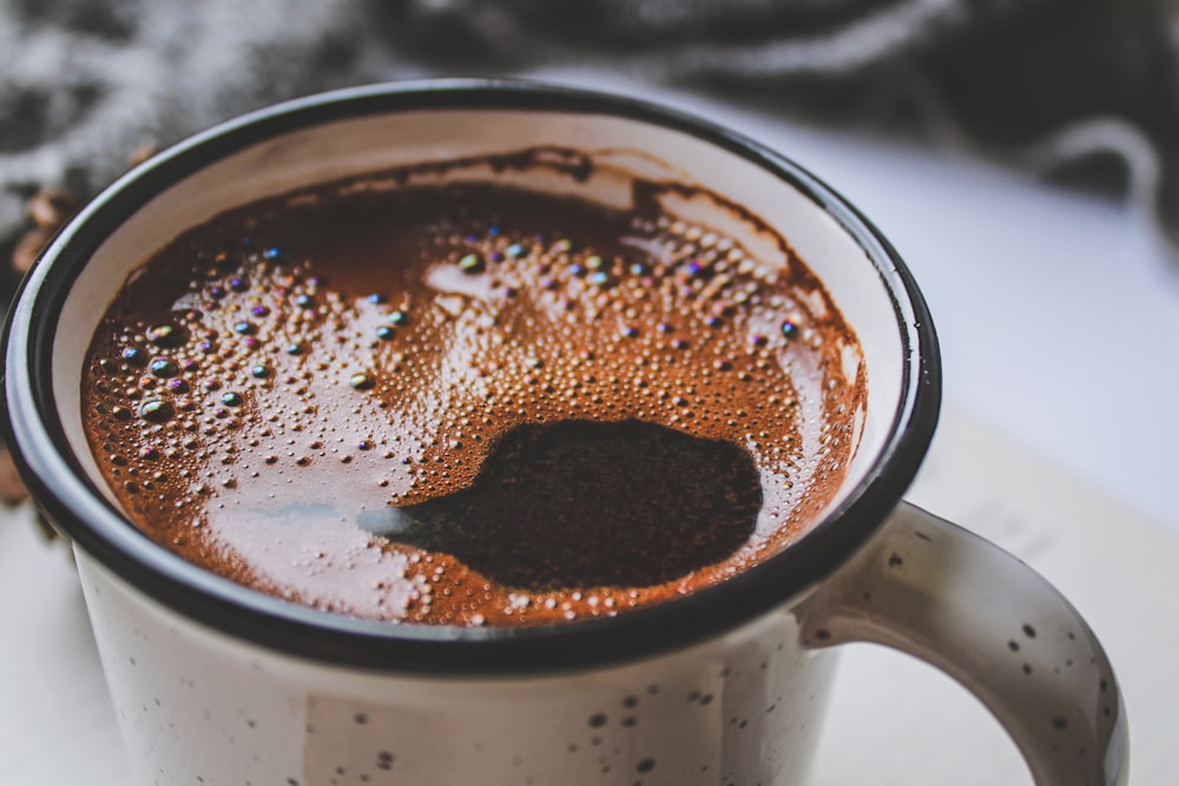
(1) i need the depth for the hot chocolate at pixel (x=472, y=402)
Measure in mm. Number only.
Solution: 168
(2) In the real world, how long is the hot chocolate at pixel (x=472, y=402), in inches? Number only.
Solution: 2.8
